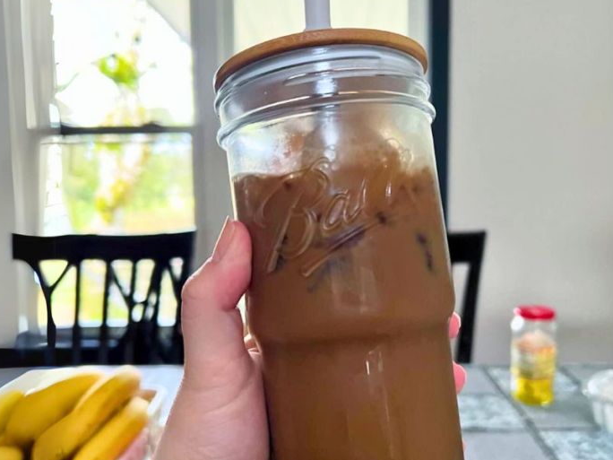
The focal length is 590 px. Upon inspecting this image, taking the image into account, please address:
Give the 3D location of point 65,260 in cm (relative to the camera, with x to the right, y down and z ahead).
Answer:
(-28, 4, 71)

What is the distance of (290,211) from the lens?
1.01 feet

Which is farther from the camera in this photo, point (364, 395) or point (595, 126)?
point (595, 126)

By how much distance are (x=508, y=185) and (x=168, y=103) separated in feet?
1.41

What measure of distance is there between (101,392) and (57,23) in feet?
1.38

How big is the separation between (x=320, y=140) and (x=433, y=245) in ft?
0.27

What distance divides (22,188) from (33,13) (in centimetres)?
19

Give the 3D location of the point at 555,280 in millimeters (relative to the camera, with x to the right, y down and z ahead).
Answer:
(318, 64, 728)

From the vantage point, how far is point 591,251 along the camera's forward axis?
71 centimetres

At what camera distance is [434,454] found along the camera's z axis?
0.31 metres

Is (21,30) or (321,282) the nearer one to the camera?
(321,282)

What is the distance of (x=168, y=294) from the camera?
0.77 m

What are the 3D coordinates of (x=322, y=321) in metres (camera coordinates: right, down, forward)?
(0.01, 0.05, 0.30)

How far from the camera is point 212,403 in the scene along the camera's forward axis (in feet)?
1.29

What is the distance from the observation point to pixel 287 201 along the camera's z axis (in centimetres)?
31

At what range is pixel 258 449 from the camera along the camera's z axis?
1.38 feet

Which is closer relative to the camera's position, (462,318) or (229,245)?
(229,245)

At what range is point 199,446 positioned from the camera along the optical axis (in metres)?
0.40

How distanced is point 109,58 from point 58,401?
40 cm

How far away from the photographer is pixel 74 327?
0.73 metres

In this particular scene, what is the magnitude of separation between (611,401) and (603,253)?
0.59 ft
